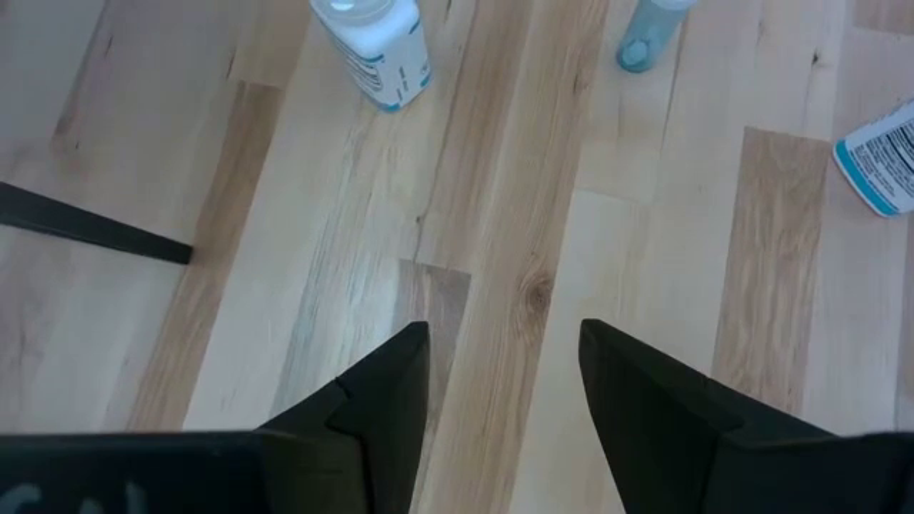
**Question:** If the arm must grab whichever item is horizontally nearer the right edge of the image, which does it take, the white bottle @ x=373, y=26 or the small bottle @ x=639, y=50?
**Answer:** The small bottle

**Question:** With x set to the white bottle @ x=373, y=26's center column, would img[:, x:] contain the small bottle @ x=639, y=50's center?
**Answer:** Yes

